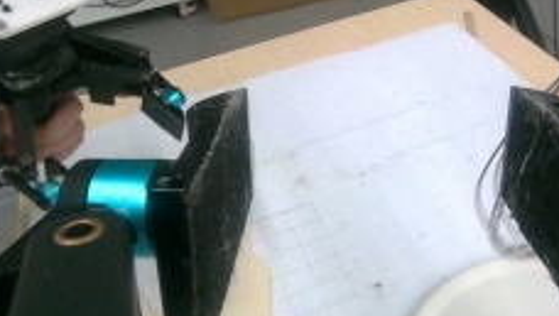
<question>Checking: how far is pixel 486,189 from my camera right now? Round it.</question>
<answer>about 45cm</answer>
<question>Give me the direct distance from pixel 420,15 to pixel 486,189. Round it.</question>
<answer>about 32cm</answer>
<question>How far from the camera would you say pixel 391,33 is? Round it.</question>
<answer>about 67cm</answer>
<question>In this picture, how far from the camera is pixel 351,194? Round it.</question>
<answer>about 47cm</answer>
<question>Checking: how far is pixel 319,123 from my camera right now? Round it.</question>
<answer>about 54cm</answer>
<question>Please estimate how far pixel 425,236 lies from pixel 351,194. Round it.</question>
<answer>about 7cm</answer>
